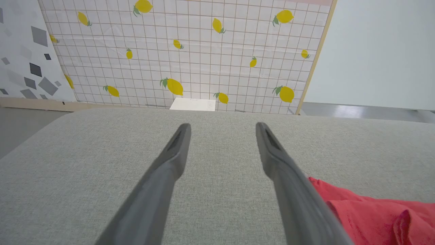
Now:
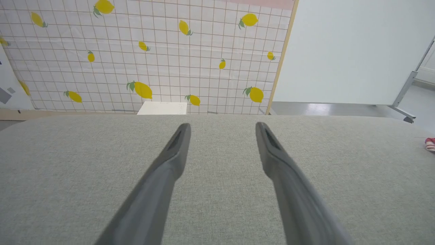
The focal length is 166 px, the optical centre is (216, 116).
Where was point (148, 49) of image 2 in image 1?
[182, 47]
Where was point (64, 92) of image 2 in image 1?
[104, 87]
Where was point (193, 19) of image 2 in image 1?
[227, 17]
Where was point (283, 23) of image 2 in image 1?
[320, 19]
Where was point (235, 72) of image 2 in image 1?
[265, 71]
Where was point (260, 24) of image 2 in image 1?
[296, 21]
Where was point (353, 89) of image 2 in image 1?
[394, 92]
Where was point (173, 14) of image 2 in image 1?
[207, 12]
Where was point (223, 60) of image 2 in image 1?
[254, 58]
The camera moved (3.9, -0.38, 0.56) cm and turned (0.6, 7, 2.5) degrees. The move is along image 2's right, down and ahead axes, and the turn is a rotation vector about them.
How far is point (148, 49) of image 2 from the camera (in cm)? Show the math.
Same point in image 1: (182, 47)
Lens distortion: small
Without the rotation = (182, 47) rotated by (-0.6, -7, -2.5) degrees = (157, 49)
Shift in x = 157 - 148 = 9 px, too small to triangulate
Estimated depth ≈ 74.4 cm
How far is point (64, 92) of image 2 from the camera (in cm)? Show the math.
Same point in image 1: (104, 87)
Lens distortion: small
Without the rotation = (104, 87) rotated by (-0.6, -7, -2.5) degrees = (71, 92)
Shift in x = 71 - 64 = 7 px, too small to triangulate
Estimated depth ≈ 81.5 cm
